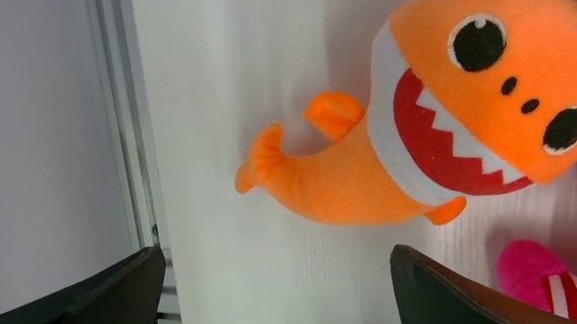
Prompt: How long is a straight line from the fingertips to the orange fish-like stuffed toy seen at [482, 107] in centimeters? Digits only.
Response: 11.6

